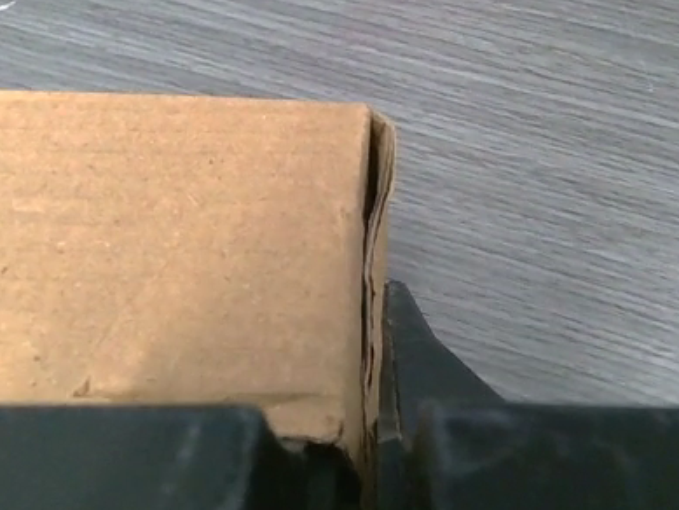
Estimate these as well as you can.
Point [468, 86] is at a depth of 7.5 inches.
The camera is separated from point [566, 131] by 7.2 inches.
The real-world distance between point [468, 86] and point [559, 20] is approximately 1.4 inches.
The picture puts point [669, 14] at a depth of 7.6 inches.
The distance of point [669, 14] from point [164, 296] is about 6.9 inches.
